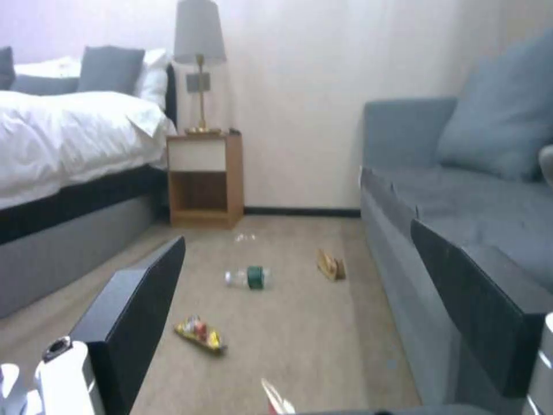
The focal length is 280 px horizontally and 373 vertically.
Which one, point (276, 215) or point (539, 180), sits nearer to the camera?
point (539, 180)

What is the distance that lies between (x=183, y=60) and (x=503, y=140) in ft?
5.386

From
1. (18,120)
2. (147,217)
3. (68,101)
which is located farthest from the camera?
(147,217)

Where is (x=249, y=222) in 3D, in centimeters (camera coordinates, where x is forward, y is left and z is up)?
(189.2, 18.0, -9.0)

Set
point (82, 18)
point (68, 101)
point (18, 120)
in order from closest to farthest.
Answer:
point (18, 120) → point (68, 101) → point (82, 18)

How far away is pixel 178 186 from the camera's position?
1.853m

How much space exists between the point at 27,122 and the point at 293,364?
104.4 cm

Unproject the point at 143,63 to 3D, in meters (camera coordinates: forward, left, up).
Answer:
(1.819, 0.854, 0.685)

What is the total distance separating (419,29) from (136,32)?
1.901 metres

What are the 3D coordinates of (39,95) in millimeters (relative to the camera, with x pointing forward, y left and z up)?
(1679, 1414, 490)

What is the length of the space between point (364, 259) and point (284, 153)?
0.872 metres

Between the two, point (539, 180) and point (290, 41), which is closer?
point (539, 180)

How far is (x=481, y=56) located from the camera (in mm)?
1681

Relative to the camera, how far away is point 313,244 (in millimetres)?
1513

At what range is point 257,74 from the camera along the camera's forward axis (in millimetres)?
1919

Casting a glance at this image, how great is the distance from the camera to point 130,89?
1.753 metres

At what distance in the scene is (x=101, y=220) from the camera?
1.317m

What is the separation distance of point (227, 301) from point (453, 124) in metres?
1.272

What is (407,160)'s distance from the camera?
165.0 centimetres

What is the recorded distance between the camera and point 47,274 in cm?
104.7

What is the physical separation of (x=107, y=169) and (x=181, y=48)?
69.0 cm

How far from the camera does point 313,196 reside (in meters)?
1.977

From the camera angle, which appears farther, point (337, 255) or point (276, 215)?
point (276, 215)
